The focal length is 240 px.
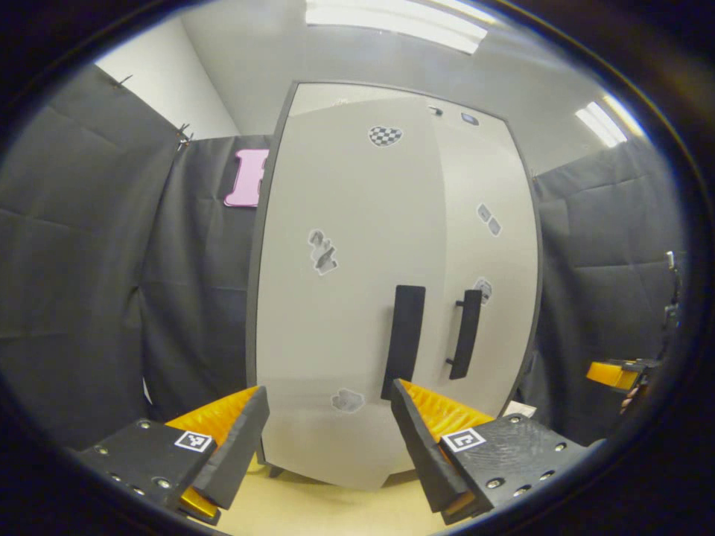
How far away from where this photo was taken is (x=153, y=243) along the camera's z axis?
73.3cm

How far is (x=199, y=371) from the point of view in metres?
0.74

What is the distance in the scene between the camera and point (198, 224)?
0.82 meters

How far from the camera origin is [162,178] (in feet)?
2.45

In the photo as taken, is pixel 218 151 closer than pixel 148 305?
No

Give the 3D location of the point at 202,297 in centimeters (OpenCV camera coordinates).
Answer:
(-60.7, 13.2, 78.5)

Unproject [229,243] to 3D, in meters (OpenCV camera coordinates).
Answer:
(-0.509, -0.113, 0.850)

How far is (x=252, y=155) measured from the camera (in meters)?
0.92

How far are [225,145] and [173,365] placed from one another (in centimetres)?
119.9

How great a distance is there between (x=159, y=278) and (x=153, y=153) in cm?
65.7

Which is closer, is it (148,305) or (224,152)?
(148,305)

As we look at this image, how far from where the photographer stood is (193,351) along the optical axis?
74.0cm

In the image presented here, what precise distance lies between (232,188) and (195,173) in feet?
0.79

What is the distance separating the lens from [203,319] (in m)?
0.78

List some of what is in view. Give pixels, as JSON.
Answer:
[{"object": "shoe cabinet", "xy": [397, 290]}]

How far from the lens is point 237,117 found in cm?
202.3

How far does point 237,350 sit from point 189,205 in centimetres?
74.2
